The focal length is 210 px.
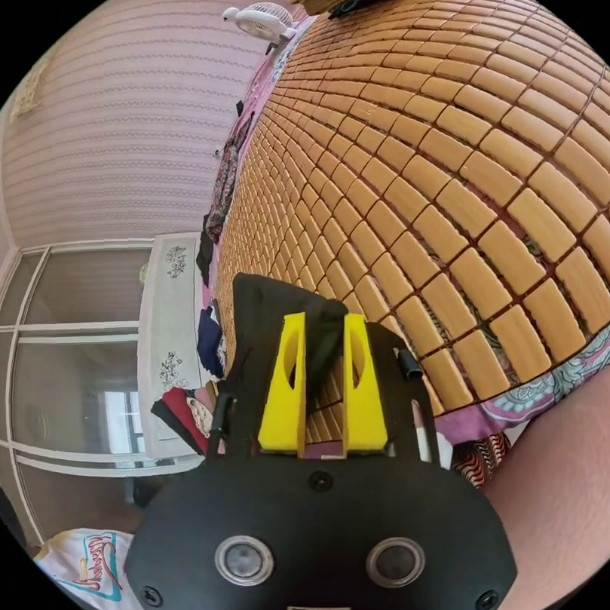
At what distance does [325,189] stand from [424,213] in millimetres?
124

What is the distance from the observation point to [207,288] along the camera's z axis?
1427 millimetres

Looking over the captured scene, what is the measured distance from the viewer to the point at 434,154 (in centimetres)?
10.0

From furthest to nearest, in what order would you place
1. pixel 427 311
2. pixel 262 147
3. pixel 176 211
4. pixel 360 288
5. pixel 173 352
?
pixel 176 211, pixel 173 352, pixel 262 147, pixel 360 288, pixel 427 311

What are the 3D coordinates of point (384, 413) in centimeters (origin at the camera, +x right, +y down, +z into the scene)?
(2.6, 3.6, 6.1)

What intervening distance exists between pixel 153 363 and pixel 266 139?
1.371 metres

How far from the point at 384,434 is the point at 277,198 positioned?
1.183 feet

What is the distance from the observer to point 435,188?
0.104 m

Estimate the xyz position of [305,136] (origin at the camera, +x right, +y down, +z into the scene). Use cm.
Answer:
(-0.4, -24.1, 25.0)

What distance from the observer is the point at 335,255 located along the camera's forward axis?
193 mm

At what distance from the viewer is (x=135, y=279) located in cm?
154.7

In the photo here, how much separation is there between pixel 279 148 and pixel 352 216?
28.6cm

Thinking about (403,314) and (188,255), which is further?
(188,255)

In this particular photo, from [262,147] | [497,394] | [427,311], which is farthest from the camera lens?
[262,147]

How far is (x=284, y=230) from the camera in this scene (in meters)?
0.298

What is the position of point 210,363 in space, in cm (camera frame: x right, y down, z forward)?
(-38.7, 23.1, 79.9)

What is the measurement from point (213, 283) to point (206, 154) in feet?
3.473

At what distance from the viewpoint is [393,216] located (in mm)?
134

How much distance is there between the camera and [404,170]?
0.400 ft

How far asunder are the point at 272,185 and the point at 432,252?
0.350 meters

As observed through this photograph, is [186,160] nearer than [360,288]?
No

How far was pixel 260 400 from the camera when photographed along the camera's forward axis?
0.069 m

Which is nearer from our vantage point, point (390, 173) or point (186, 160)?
point (390, 173)
